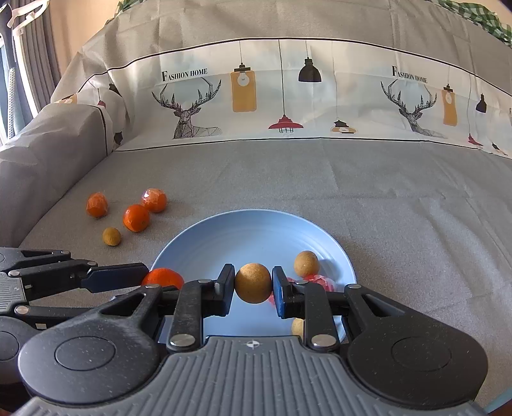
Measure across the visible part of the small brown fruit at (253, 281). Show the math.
Real span ≈ 2.2 cm
Edge pixels: (253, 263), (253, 303)
Span in the image = 303 - 263 = 40 px
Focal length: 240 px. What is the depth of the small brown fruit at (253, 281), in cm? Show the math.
Depth = focal length * real span / span in the image = 240 * 2.2 / 40 = 13.2 cm
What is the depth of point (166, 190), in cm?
37.8
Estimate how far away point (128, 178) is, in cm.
42.2
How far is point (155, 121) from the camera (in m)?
0.581
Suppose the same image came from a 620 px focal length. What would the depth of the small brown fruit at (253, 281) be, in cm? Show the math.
Depth = focal length * real span / span in the image = 620 * 2.2 / 40 = 34.1 cm
